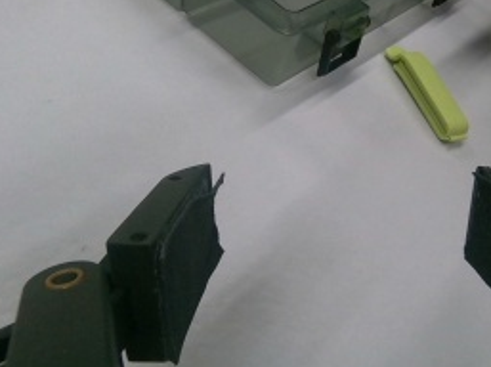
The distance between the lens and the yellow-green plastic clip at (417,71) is 0.21 m.
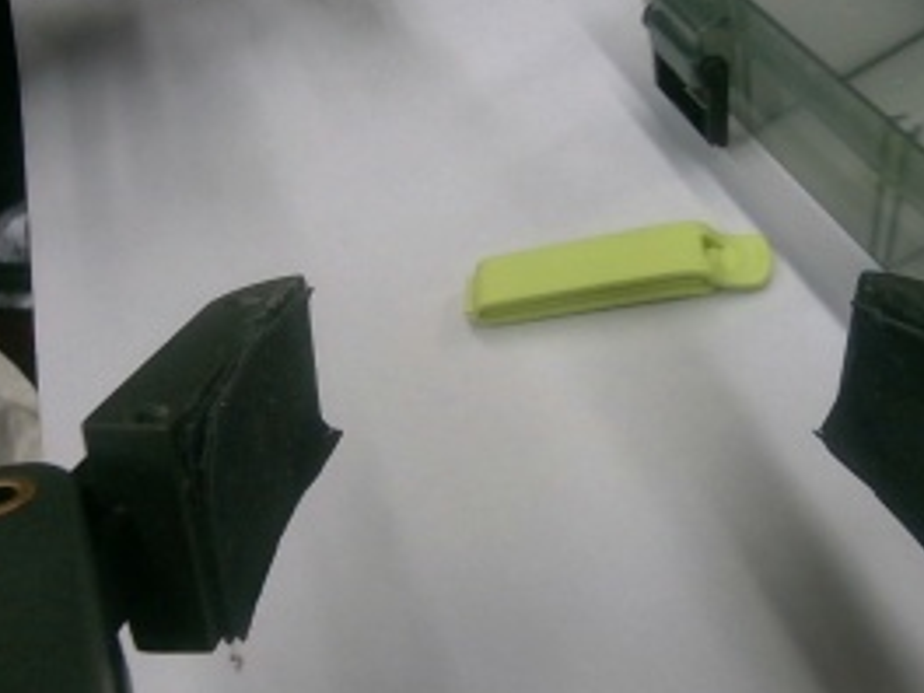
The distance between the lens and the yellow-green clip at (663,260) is 0.15 m.
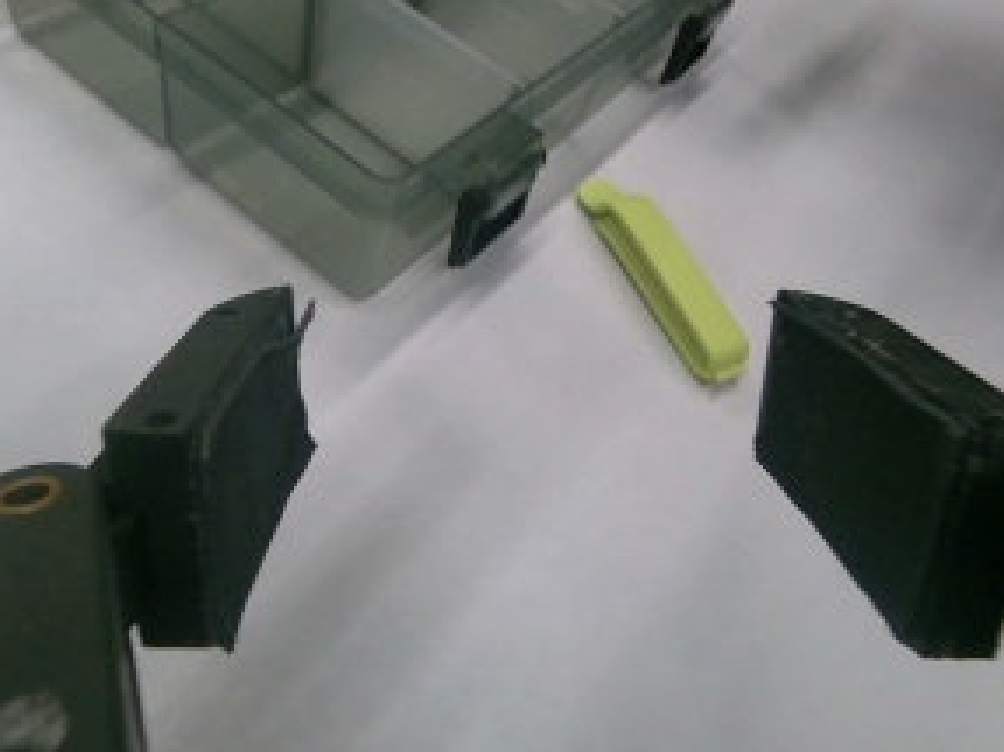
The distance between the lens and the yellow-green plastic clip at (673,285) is 0.19 m.
